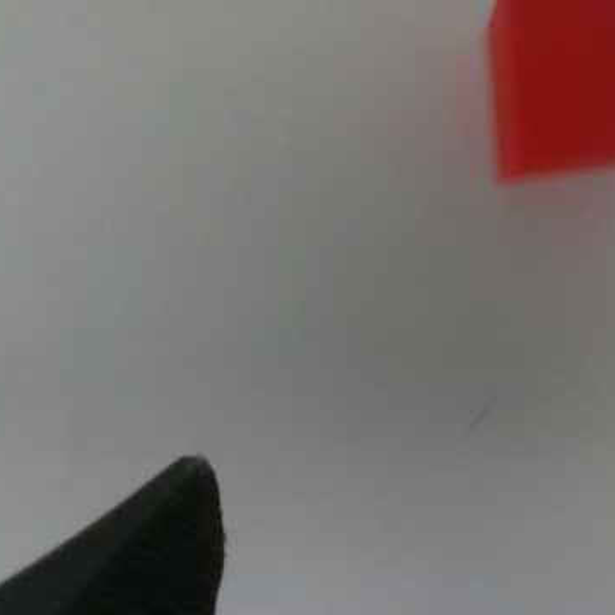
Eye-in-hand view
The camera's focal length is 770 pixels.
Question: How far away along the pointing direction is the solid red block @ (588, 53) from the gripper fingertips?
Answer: Approx. 116 millimetres

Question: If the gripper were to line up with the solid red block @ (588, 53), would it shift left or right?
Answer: Right

